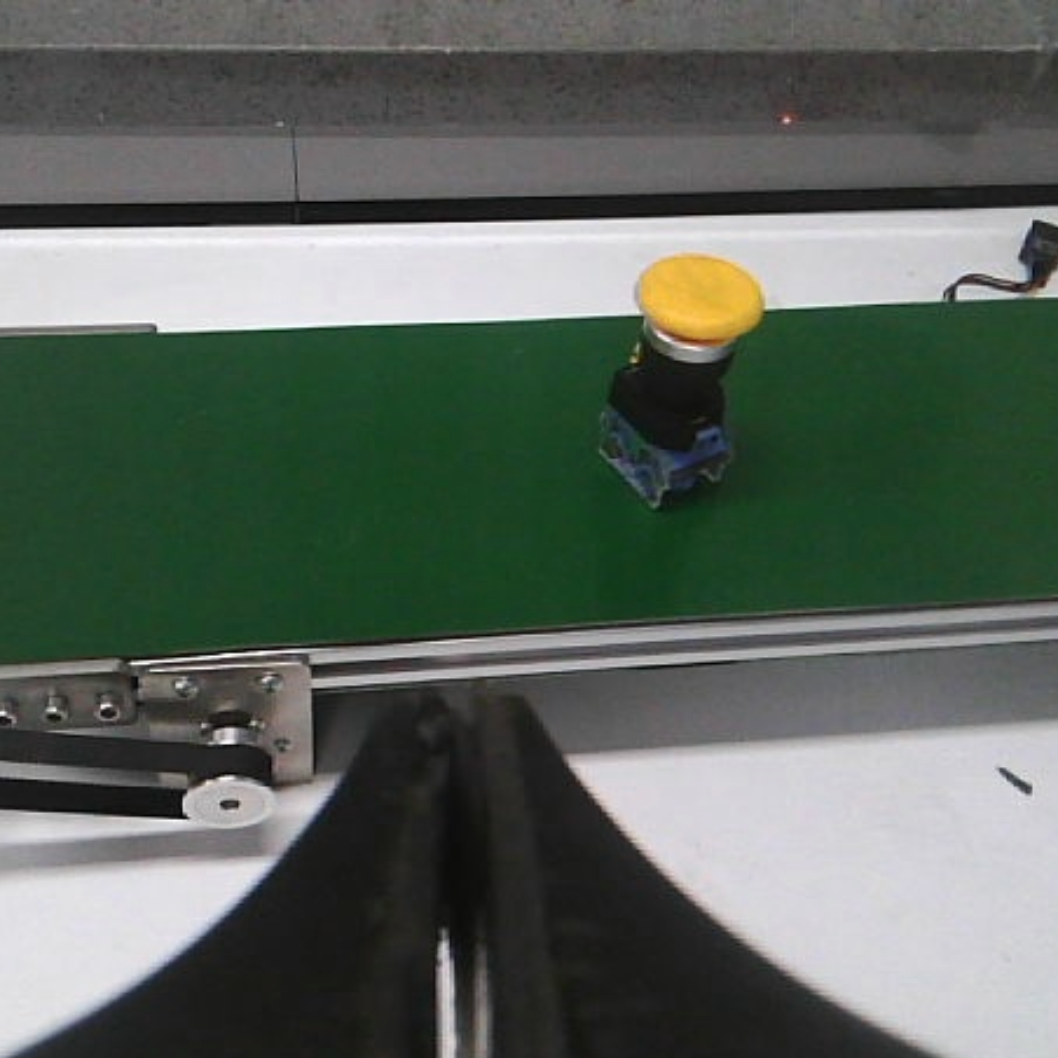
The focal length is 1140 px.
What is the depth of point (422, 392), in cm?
41.5
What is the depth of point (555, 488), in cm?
38.5
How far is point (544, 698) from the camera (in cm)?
41.2
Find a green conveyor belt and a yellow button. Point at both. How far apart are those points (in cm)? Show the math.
Green conveyor belt: pixel (321, 485), depth ~ 38.2 cm
Yellow button: pixel (696, 298), depth ~ 33.7 cm
Difference in the image plane ~ 12.7 cm
Depth difference = 38.2 - 33.7 = 4.5 cm
Straight-line distance = sqrt(difference in the image plane**2 + depth difference**2) = sqrt(12.7**2 + 4.5**2) = 13.5 cm
